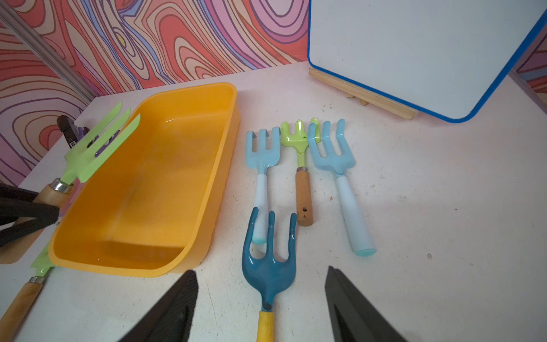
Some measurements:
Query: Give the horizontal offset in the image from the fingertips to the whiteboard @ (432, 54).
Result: Right by 21.4 centimetres
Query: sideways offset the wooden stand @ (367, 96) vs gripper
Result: Right by 18.1 centimetres
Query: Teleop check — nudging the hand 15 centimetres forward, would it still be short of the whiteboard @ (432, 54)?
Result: Yep
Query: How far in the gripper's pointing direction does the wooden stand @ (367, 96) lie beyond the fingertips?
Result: 29.8 centimetres
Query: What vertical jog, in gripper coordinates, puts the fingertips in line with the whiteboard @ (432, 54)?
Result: Up by 10.3 centimetres
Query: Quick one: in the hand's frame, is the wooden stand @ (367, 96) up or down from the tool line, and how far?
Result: Up by 4.5 centimetres
